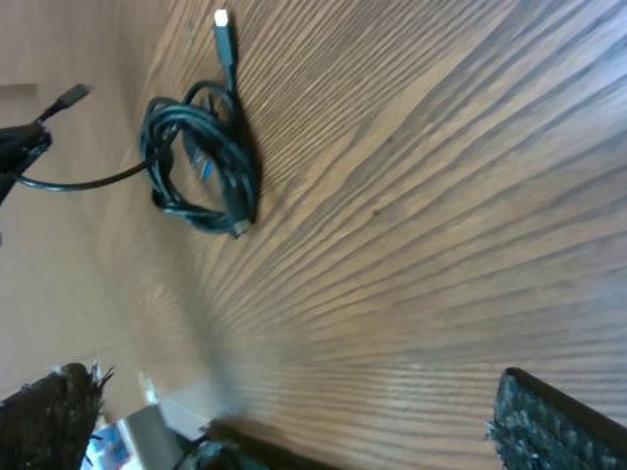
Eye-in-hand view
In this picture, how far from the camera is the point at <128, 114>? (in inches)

18.1 inches

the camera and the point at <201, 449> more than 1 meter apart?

No

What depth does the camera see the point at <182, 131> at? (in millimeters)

329 millimeters

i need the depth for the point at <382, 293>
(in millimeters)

220 millimeters

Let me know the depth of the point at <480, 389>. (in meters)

0.189 meters

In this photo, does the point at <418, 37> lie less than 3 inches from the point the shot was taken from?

No

